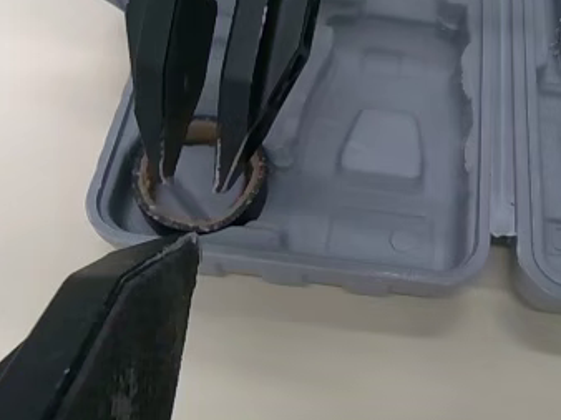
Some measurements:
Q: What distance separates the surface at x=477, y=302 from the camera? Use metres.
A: 0.199 m
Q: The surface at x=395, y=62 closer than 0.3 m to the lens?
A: yes
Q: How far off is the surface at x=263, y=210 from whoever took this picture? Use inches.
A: 8.3 in
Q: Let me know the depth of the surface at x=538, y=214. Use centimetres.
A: 19.3 cm
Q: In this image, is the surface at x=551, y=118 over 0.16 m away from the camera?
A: yes
